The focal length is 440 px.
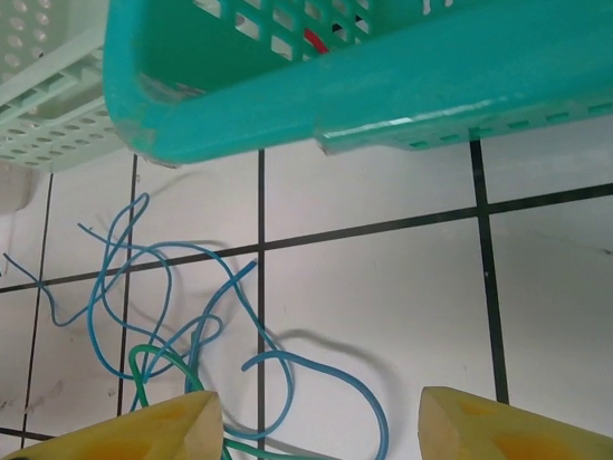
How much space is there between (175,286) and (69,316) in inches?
3.92

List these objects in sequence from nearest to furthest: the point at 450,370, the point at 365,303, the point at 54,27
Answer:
the point at 450,370
the point at 365,303
the point at 54,27

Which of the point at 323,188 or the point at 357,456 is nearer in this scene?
the point at 357,456

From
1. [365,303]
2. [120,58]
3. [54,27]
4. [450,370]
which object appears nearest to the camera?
[120,58]

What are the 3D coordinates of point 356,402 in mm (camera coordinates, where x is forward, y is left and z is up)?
(166, -19, -66)

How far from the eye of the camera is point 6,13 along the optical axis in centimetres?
32.0

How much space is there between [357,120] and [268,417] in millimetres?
155

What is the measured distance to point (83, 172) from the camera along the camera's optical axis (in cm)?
30.7

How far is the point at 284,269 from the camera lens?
0.650ft

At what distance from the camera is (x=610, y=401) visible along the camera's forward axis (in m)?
0.125

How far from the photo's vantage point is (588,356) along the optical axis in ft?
0.427

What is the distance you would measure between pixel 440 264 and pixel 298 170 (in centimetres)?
8.0

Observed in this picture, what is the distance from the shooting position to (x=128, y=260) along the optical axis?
0.260 m

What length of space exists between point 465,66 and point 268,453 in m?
0.171

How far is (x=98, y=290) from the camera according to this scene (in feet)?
0.887

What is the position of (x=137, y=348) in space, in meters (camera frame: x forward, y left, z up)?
(0.226, 0.087, -0.062)

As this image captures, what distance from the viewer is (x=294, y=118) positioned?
0.074m

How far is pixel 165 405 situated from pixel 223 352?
130 mm

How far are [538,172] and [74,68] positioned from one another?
0.592 ft

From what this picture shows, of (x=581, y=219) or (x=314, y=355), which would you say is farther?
(x=314, y=355)

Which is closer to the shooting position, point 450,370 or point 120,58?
point 120,58

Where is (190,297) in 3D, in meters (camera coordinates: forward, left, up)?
(0.226, 0.060, -0.035)

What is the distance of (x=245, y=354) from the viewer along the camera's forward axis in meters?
0.200
